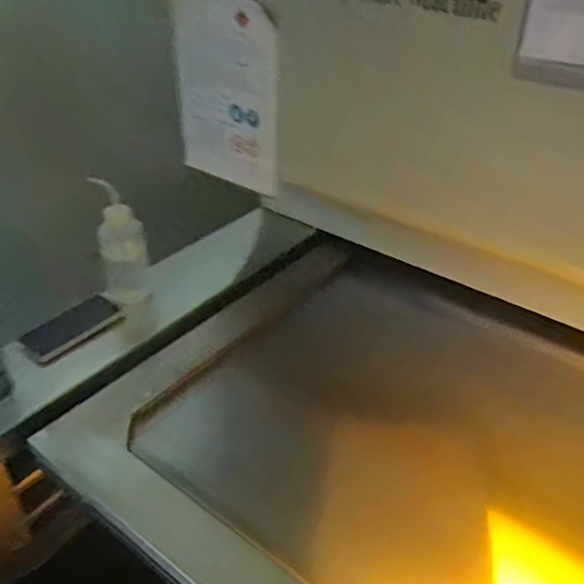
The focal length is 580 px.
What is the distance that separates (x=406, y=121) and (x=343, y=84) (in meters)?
0.107

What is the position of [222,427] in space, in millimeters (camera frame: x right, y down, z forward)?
(-117, 228, 986)

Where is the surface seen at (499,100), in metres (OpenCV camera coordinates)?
(0.256, -0.237, 0.722)

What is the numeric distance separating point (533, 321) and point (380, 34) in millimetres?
547

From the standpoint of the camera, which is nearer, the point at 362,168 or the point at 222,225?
the point at 362,168

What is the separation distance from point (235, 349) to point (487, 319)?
446 millimetres

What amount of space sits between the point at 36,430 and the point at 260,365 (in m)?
0.366

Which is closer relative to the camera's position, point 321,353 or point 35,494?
point 35,494

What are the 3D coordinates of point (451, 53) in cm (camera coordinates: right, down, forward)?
(19.8, -29.6, 72.5)

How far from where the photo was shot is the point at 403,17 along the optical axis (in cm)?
73.0

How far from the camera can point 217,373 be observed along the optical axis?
0.977 meters

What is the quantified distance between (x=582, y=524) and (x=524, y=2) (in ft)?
2.572

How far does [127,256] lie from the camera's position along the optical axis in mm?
1000

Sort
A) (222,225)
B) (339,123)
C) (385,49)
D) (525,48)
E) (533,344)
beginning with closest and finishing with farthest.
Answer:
1. (525,48)
2. (385,49)
3. (339,123)
4. (533,344)
5. (222,225)

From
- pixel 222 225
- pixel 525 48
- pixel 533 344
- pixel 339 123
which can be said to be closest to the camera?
pixel 525 48

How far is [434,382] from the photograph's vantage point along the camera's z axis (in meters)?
1.059

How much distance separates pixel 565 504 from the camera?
960mm

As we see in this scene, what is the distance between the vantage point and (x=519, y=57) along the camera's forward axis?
665 millimetres

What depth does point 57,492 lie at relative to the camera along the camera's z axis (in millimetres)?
945

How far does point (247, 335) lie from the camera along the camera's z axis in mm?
1010

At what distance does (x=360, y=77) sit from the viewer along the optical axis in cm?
82.9

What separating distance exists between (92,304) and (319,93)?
521mm

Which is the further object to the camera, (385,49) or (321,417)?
(321,417)
